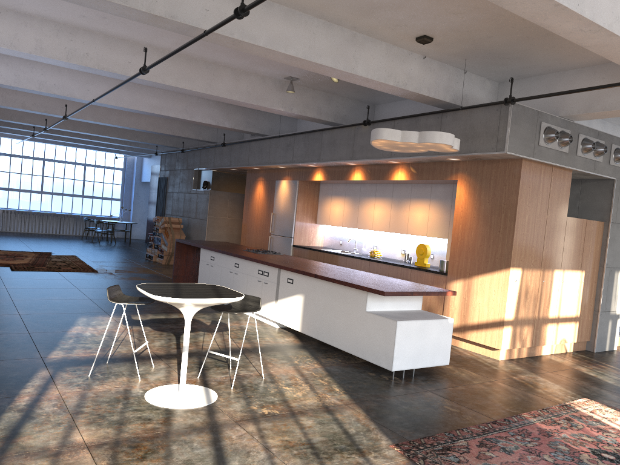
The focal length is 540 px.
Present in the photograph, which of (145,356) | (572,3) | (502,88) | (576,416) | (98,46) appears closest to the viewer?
(572,3)

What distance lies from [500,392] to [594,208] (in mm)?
4211

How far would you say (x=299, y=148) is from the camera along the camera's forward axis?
10668 mm

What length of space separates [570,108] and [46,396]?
22.5 feet

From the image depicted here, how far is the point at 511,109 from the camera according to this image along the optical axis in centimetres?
665

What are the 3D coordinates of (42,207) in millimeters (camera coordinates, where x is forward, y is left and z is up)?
(21562, 11670, 1482)

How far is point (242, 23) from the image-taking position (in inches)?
222

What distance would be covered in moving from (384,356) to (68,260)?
34.0 feet

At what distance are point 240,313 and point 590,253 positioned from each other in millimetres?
5560

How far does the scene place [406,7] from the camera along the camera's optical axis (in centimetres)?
563

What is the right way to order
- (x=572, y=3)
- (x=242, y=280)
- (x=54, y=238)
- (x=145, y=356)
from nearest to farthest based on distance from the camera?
(x=572, y=3) < (x=145, y=356) < (x=242, y=280) < (x=54, y=238)

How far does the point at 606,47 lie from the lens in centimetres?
486

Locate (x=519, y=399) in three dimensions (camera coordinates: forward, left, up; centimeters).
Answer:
(559, -195, -162)

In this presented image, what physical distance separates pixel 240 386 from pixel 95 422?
1448 mm

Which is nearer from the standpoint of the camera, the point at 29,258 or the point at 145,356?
the point at 145,356

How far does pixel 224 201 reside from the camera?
572 inches

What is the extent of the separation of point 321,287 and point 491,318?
7.81 feet

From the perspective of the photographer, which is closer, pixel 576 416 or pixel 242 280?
pixel 576 416

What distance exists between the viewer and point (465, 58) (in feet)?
23.3

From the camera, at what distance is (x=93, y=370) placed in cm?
519

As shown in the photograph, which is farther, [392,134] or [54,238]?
[54,238]

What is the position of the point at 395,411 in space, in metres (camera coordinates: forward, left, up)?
(4.87, -0.57, -1.52)

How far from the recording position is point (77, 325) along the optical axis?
693 cm
